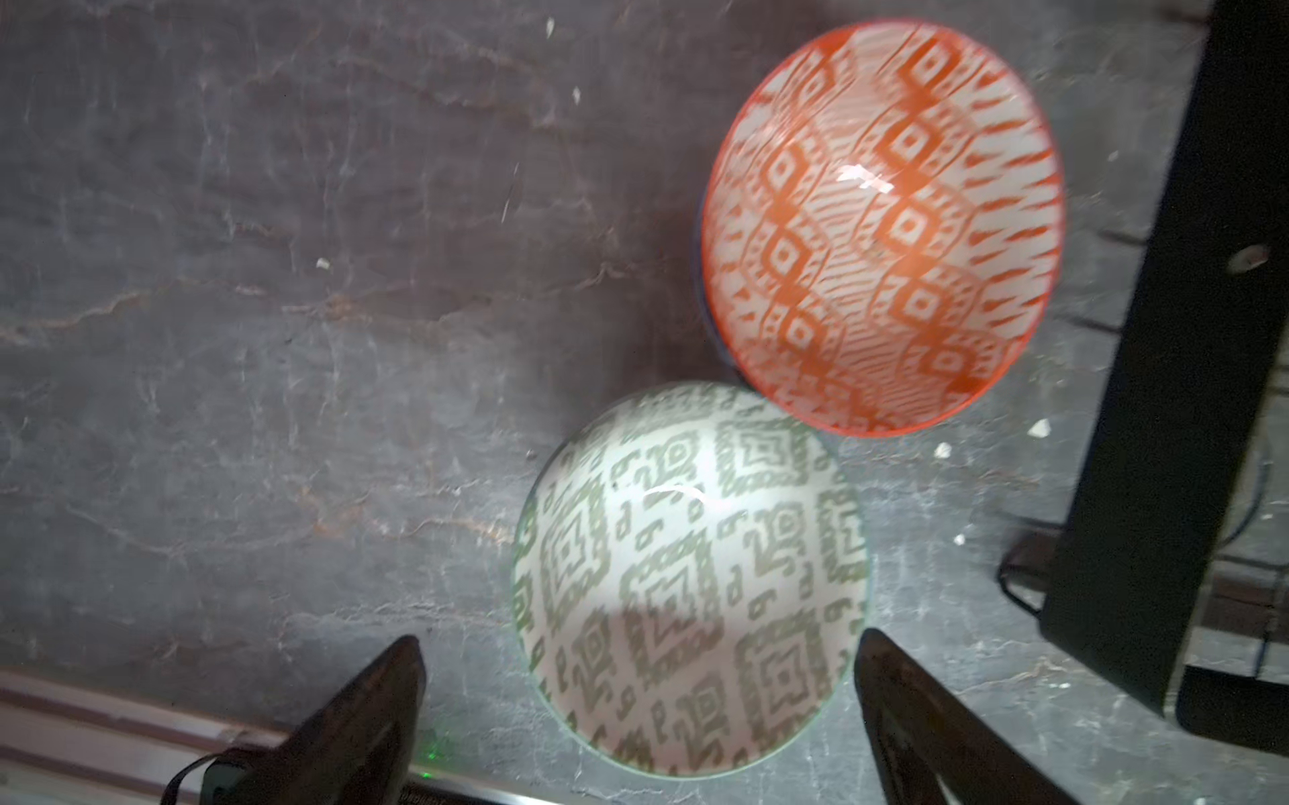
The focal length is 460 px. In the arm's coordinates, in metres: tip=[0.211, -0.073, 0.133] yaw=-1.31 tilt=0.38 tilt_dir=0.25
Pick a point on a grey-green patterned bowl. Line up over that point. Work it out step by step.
Grey-green patterned bowl: at (690, 579)
Where the gripper would land: (633, 486)
Offset right in the image ≈ 0.021 m
Offset up in the image ≈ -0.019 m
Image right, in the arm's axes = (cos(yaw), sin(yaw)) = (cos(-1.31), sin(-1.31)) = (0.258, -0.966)
Image up, in the arm's axes = (-sin(yaw), cos(yaw)) = (0.966, 0.258)
Move = offset right × image right + offset up × image up = 0.021 × (0.258, -0.966) + (-0.019) × (0.966, 0.258) = (-0.013, -0.025) m
New position = tip + move = (0.211, -0.073) + (-0.013, -0.025) = (0.198, -0.098) m
Distance to move = √((-0.013)² + (-0.025)²) = 0.028 m
Lined up before the move (within 0.02 m)? 0.028 ≥ 0.02, so no
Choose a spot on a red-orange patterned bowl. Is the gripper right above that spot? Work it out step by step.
Red-orange patterned bowl: at (881, 230)
Where the gripper would land: (633, 486)
Offset right in the image ≈ 0.102 m
Offset up in the image ≈ 0.106 m
Image right, in the arm's axes = (cos(yaw), sin(yaw)) = (cos(-1.31), sin(-1.31)) = (0.258, -0.966)
Image up, in the arm's axes = (-sin(yaw), cos(yaw)) = (0.966, 0.258)
Move = offset right × image right + offset up × image up = 0.102 × (0.258, -0.966) + 0.106 × (0.966, 0.258) = (0.129, -0.071) m
New position = tip + move = (0.211, -0.073) + (0.129, -0.071) = (0.340, -0.144) m
Distance to move = √(0.129² + (-0.071)²) = 0.147 m
Lined up (within 0.02 m)? 0.147 ≥ 0.02, so no
